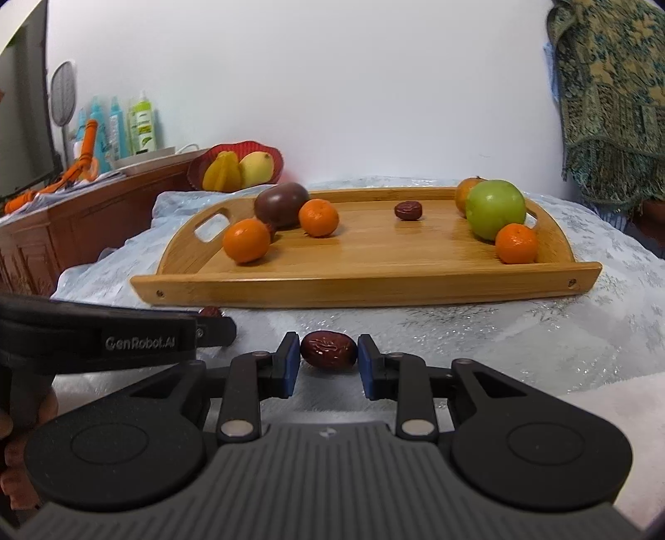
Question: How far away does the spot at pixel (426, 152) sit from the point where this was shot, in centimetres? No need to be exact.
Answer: It's roughly 68 cm from the lens.

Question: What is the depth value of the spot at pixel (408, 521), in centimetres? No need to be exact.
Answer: The spot at pixel (408, 521) sits about 3 cm away.

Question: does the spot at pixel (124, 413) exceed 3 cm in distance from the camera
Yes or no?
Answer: Yes

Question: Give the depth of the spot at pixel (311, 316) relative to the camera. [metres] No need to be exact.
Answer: I'd say 0.21 m.

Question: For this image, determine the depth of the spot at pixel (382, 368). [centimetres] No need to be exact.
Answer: It's about 10 cm away.

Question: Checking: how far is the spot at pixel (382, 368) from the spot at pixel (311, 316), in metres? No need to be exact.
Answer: Roughly 0.11 m in a straight line.

